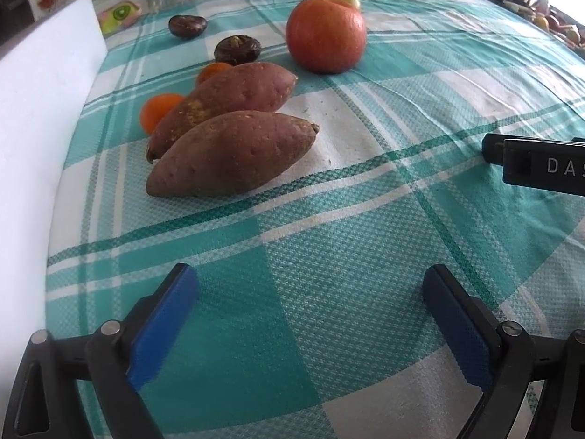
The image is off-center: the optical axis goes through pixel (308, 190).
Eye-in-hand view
1. With the camera at the origin and axes x right, y down, z forward, what are the coordinates of the red apple in cm?
[1.3, -11.1, 18.5]
2. Taking the camera as the origin, where is the longer sweet potato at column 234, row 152? Express it as x, y, z in cm along x right, y down, z forward.
[-3.1, -1.5, 12.1]
